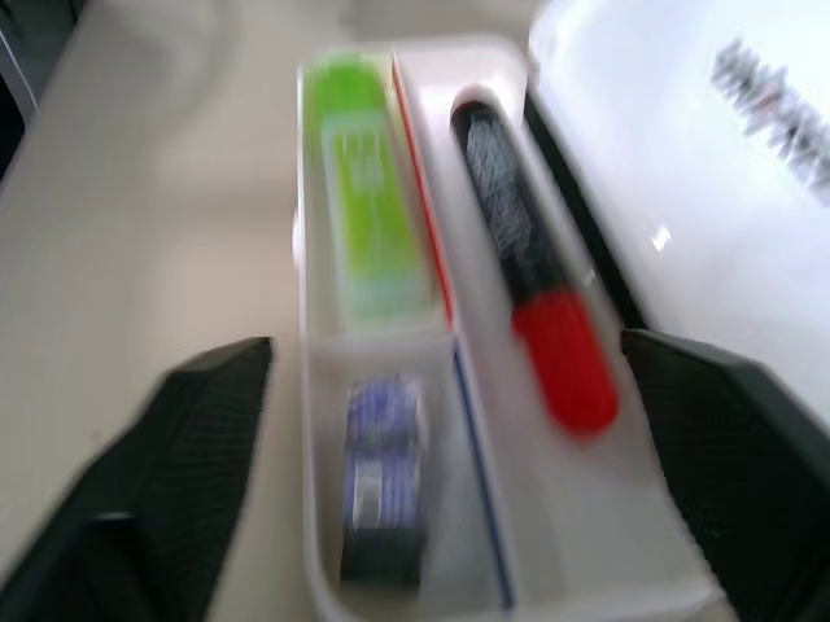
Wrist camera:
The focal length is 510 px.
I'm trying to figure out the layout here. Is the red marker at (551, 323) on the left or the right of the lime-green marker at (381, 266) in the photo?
Right.
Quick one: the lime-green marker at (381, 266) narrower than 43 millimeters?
Yes.
